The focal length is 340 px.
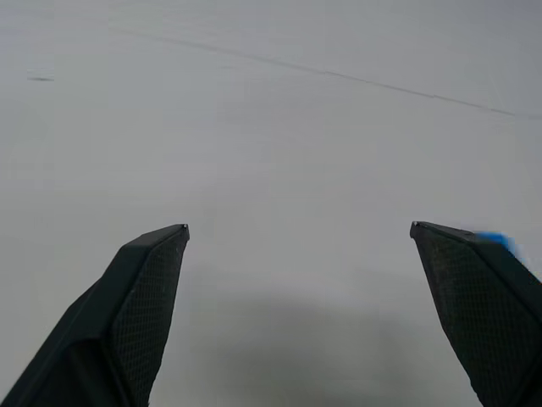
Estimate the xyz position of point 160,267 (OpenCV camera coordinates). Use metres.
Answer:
(-0.025, 0.015, 0.078)

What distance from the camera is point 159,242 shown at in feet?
0.261

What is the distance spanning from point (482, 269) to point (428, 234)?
25 mm

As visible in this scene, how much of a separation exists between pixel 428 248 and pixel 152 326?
0.244ft

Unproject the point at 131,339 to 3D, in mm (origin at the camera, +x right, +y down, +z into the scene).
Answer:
(-26, 26, 63)

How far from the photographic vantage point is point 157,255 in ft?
0.249

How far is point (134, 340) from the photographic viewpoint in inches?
2.53

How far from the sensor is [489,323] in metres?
0.067

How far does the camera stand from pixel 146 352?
70 mm

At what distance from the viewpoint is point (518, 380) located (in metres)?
0.060

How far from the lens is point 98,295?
61 mm

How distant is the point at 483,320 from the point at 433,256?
0.024 metres

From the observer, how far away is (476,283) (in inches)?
2.79

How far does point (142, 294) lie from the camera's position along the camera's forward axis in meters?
0.068

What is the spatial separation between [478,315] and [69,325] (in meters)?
0.080

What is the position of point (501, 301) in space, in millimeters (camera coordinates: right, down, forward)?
(45, 19, 64)
